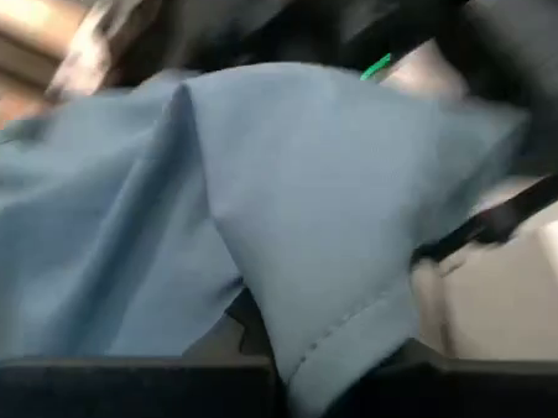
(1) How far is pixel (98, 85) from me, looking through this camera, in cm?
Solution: 50.2 centimetres
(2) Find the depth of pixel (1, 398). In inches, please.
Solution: 1.3 inches
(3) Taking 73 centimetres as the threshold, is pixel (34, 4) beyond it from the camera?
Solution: no
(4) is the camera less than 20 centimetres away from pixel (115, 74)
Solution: no
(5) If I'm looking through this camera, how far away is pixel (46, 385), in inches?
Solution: 1.3 inches
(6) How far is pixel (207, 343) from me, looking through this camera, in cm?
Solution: 6.3 centimetres
